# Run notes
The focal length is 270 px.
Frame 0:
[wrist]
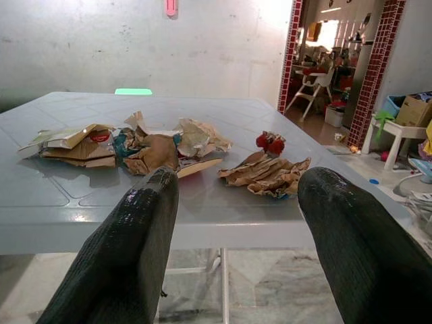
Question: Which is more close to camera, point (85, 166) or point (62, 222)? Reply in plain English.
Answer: Point (62, 222).

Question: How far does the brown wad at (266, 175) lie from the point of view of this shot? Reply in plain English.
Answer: The camera is 40.6 centimetres from the brown wad at (266, 175).

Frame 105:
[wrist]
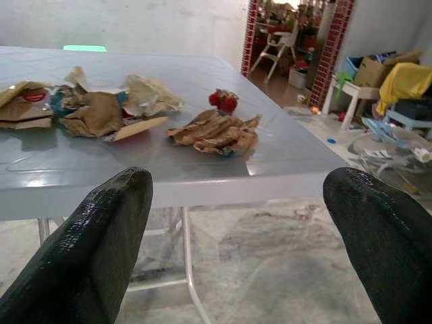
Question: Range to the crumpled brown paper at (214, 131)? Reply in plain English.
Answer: Depth: 39.6 centimetres.

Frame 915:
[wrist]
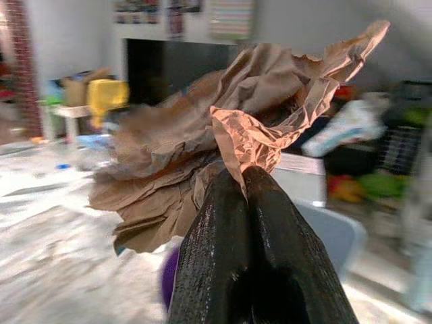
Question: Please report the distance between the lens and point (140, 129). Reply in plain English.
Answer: It's about 14.3 centimetres away.

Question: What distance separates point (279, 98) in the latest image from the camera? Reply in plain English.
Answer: It's roughly 12.9 centimetres from the lens.

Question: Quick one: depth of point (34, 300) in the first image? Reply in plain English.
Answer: Maybe 100.5 centimetres.

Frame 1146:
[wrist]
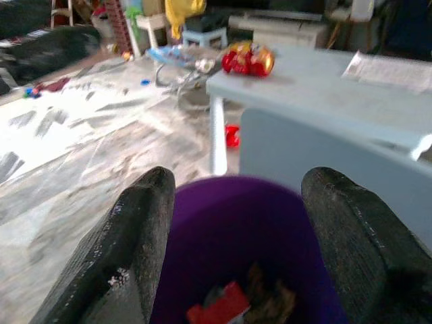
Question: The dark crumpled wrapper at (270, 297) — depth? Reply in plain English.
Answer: Its depth is about 46.6 centimetres.

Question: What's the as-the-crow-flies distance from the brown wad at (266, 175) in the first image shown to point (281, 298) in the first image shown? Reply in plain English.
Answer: It comes to 85.8 centimetres.

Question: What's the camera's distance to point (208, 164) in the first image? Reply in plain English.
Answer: Approximately 39.9 centimetres.

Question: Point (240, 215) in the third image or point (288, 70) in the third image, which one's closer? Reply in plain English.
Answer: Point (240, 215) in the third image, it seems.

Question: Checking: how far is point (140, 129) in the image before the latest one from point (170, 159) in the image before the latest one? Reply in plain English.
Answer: Approximately 2.5 centimetres.

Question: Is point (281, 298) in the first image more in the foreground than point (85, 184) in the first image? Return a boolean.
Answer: False

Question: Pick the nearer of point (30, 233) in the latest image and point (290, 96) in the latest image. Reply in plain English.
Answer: The nearer one is point (290, 96) in the latest image.

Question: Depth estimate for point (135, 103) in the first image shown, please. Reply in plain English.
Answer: The depth is 87.2 centimetres.

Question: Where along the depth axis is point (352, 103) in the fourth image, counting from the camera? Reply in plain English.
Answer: Close to 81.6 centimetres.

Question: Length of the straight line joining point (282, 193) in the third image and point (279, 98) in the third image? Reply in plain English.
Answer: Estimated: 6.9 centimetres.

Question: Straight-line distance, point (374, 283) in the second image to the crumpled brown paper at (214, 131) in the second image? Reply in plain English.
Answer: I get 33.3 centimetres.

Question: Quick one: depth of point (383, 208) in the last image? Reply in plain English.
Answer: The depth is 6.9 centimetres.

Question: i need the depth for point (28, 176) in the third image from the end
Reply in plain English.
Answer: It's roughly 28.7 centimetres from the lens.

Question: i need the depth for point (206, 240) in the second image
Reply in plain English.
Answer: The camera is 118.0 centimetres from point (206, 240) in the second image.

